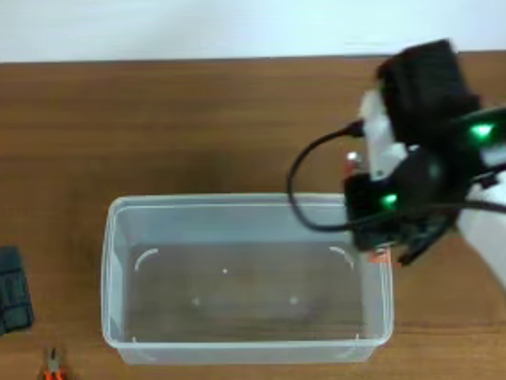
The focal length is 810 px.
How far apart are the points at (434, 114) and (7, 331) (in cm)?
36.3
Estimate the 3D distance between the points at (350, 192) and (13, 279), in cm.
29.6
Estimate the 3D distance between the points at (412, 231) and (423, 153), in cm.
16.1
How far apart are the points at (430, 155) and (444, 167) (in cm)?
1.3
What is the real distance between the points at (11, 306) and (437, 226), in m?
0.372
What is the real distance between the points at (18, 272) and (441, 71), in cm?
35.4
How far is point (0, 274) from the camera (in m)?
0.634
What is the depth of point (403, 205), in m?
0.669
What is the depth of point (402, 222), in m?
0.686
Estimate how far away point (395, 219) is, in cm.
69.0
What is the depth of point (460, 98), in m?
0.600
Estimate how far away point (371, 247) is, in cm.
71.4
